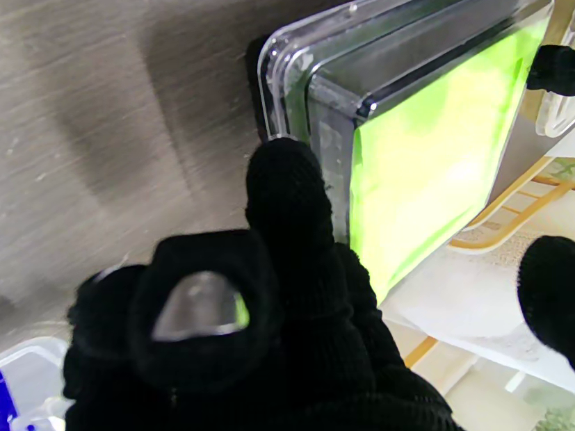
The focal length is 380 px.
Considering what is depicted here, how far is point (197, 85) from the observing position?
0.458ft

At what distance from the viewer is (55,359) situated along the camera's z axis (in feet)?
0.496

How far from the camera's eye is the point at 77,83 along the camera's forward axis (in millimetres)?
114

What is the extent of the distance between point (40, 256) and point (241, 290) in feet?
0.335

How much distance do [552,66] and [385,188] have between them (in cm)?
11.4

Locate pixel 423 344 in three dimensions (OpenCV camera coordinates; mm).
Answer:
(139, 131, 387)

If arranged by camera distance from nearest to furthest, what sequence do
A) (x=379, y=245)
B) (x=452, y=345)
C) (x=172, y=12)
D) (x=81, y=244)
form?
(x=172, y=12) → (x=81, y=244) → (x=379, y=245) → (x=452, y=345)

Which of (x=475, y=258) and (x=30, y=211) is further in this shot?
(x=475, y=258)

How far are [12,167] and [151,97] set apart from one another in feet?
0.156

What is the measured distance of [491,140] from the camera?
0.201 m

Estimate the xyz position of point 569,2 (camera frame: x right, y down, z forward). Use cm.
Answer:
(16.2, -12.3, 20.8)

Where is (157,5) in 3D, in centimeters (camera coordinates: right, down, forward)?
(-4.0, -6.4, 11.5)

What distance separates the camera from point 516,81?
180 millimetres

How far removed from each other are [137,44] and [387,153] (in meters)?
0.094

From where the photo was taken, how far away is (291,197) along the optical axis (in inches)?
3.87

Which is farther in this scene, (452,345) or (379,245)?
(452,345)

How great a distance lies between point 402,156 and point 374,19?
5.2 centimetres

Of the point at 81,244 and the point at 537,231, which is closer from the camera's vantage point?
the point at 81,244

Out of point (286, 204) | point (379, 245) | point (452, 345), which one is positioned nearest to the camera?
point (286, 204)

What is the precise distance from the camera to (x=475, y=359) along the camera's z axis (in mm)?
359

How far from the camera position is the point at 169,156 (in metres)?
0.149

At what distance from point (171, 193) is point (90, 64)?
6.0 cm

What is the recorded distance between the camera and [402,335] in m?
0.395
